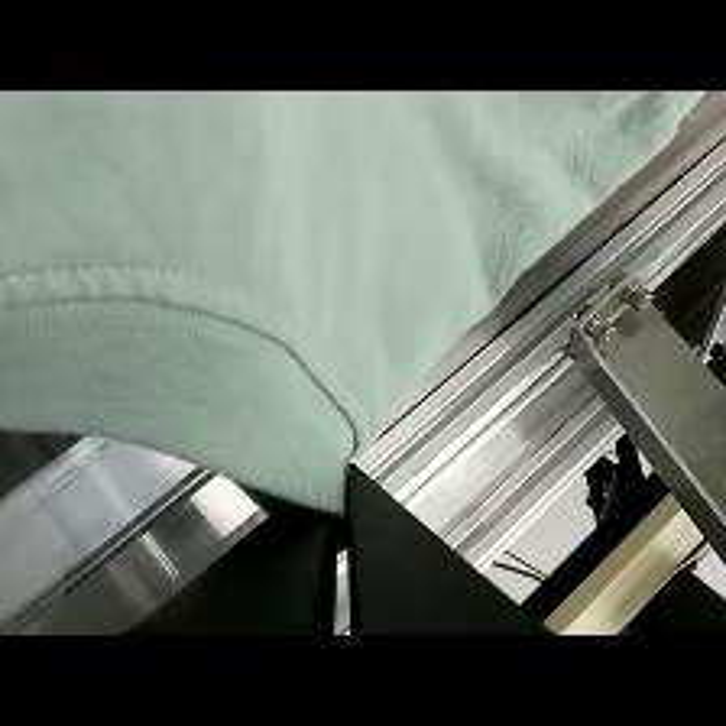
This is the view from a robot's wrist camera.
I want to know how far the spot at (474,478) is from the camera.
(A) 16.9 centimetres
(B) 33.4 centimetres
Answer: B
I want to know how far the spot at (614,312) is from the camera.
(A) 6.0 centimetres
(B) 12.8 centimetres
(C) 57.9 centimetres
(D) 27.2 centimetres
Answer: D
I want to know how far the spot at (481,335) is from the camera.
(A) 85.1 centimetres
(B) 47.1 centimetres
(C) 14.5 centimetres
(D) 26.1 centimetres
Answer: D
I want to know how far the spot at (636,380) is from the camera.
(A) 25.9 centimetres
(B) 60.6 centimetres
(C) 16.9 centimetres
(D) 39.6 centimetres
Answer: A
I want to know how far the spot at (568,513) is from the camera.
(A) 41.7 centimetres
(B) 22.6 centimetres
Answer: A
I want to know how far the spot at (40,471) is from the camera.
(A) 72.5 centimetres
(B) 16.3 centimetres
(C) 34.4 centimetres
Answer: B
